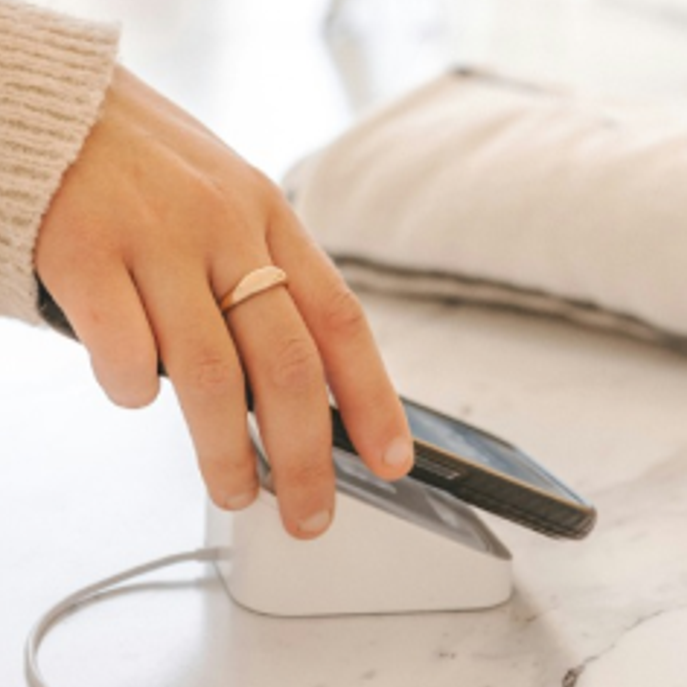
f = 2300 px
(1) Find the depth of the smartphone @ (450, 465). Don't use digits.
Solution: fifty-eight centimetres
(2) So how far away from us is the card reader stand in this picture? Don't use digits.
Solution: fifty-eight centimetres
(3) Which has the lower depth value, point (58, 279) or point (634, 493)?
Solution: point (58, 279)
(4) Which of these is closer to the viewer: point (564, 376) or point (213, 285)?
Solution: point (213, 285)
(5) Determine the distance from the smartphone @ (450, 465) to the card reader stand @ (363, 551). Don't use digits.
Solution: three centimetres
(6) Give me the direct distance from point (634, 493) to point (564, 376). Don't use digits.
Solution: eleven centimetres
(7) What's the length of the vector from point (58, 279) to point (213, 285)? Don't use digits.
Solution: four centimetres
